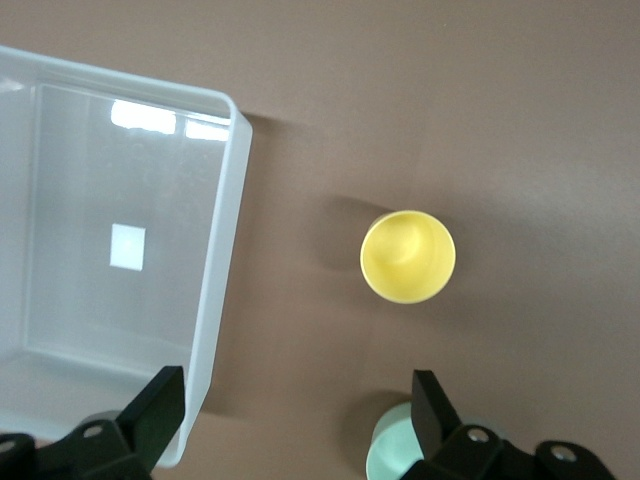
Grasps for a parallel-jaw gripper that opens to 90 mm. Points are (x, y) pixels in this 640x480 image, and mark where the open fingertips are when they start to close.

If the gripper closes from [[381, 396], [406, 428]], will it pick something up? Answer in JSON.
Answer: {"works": true}

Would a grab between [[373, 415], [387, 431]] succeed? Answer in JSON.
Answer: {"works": true}

